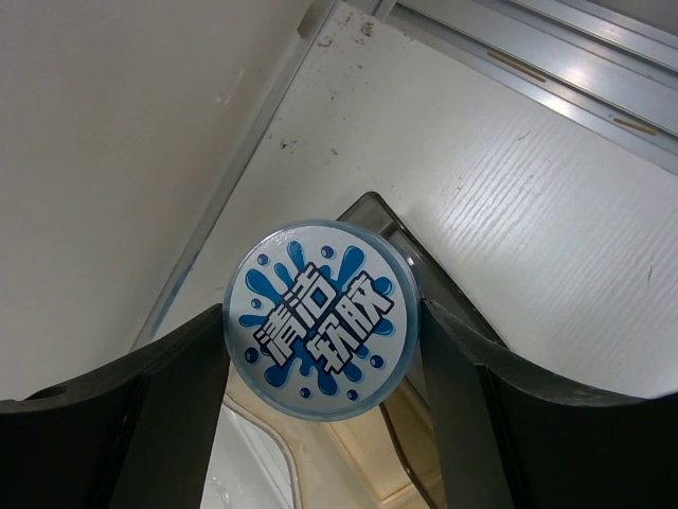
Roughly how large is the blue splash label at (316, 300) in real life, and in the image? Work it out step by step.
Actual span ~ 5.7 cm
Opposite edges: (316, 225), (316, 410)
Apparent span = 410 - 225 = 185 px
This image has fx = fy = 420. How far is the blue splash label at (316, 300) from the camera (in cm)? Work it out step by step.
Depth = focal length * actual span / apparent span = 420 * 5.7 / 185 = 12.9 cm
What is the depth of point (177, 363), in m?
0.095
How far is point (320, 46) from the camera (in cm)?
31.5
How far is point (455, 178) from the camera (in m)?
0.271
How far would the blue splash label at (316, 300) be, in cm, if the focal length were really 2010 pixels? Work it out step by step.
Depth = focal length * actual span / apparent span = 2010 * 5.7 / 185 = 61.9 cm
